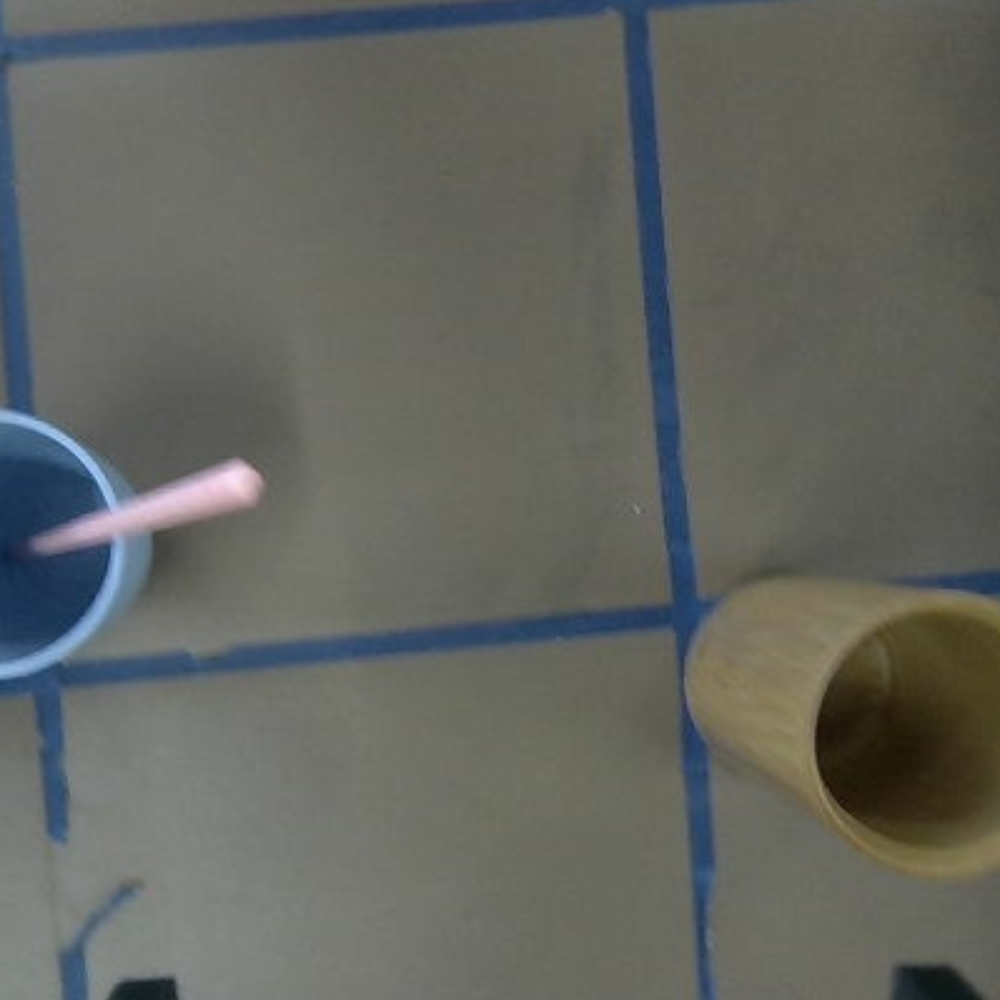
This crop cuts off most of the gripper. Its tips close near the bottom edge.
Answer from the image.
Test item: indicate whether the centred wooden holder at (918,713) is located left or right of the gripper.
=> right
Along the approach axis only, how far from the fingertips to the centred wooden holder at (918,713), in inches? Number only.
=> 10
